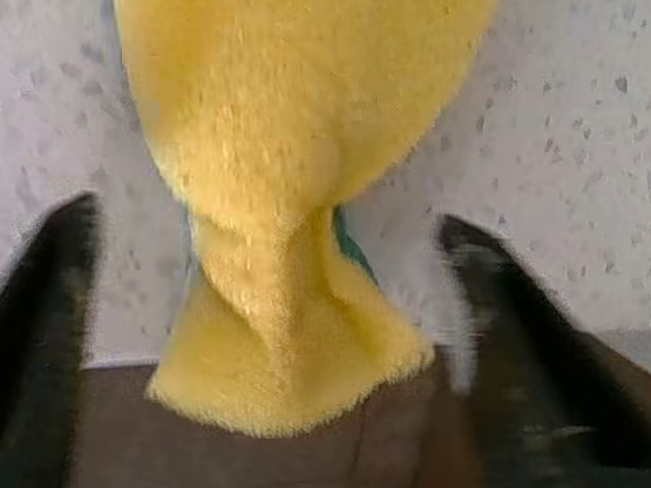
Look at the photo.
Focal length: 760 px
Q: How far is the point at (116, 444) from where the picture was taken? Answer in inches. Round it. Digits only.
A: 44
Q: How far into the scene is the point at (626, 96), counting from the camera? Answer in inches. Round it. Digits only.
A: 6
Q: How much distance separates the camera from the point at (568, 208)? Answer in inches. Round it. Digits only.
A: 7
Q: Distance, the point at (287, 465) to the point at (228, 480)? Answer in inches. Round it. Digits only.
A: 4
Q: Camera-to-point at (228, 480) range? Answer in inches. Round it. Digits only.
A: 47
